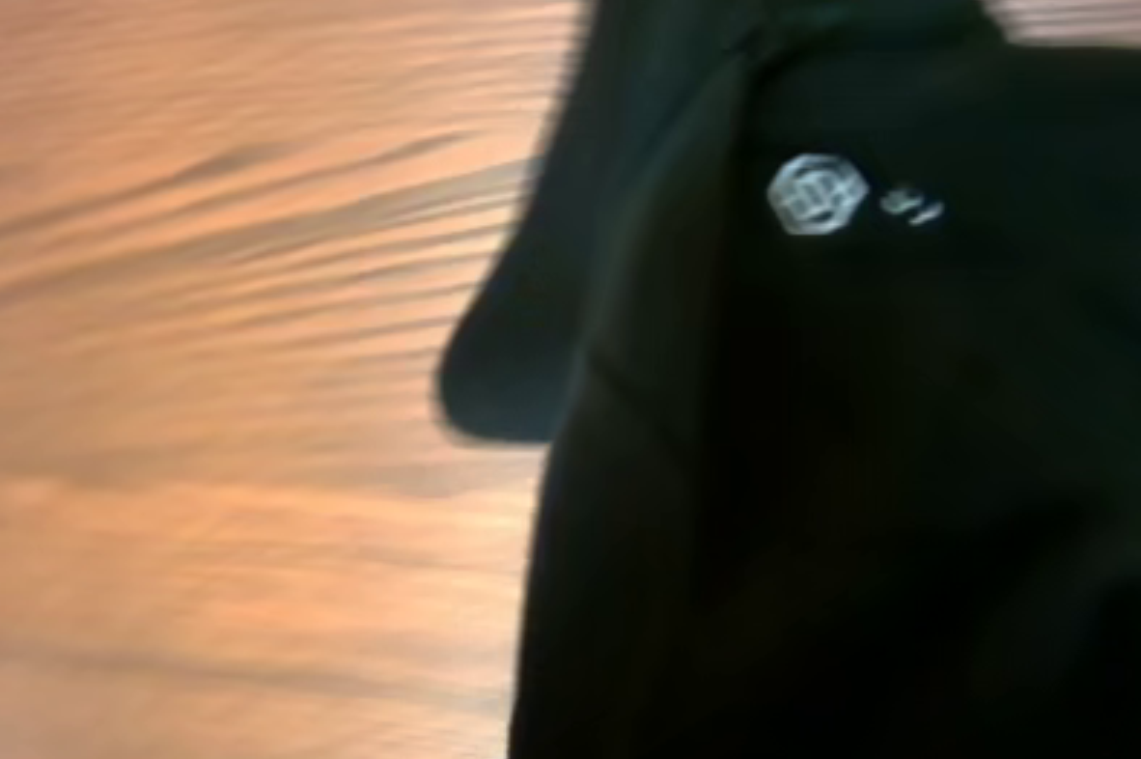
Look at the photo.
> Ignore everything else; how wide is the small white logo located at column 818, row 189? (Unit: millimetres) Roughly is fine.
28 mm
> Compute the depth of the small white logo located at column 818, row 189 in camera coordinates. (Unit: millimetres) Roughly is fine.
279 mm
